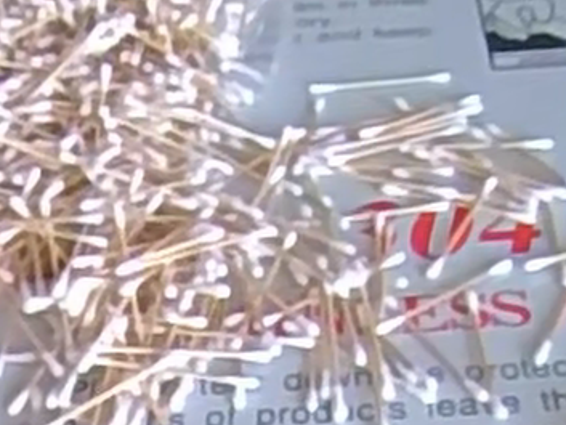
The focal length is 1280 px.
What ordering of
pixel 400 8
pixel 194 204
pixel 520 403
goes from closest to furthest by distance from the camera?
pixel 520 403 < pixel 194 204 < pixel 400 8

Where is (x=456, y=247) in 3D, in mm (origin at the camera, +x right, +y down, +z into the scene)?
(76, 15, 561)

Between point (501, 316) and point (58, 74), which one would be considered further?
point (58, 74)

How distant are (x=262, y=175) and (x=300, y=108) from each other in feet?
0.257

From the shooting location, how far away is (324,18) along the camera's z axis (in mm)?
742

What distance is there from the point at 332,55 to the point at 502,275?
0.215 meters

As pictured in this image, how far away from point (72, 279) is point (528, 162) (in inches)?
8.94

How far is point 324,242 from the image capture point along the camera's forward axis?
1.818ft

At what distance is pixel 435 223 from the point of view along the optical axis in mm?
577

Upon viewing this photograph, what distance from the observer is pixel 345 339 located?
51.3cm

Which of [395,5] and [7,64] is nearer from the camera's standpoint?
[7,64]

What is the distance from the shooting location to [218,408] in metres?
0.492

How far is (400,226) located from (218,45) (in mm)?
139

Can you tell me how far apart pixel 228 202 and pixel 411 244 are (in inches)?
3.27

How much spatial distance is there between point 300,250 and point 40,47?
156 millimetres

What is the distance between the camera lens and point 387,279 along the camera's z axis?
53.3 cm

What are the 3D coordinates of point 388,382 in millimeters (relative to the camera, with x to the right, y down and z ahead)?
(41, 66, 492)

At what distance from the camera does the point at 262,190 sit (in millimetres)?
591

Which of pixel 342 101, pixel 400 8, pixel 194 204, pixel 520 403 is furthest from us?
pixel 400 8

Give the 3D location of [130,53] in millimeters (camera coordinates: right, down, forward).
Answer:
(-72, -75, 615)

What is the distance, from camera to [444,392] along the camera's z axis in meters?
0.489

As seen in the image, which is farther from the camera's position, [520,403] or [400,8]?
[400,8]

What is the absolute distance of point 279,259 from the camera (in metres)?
0.548
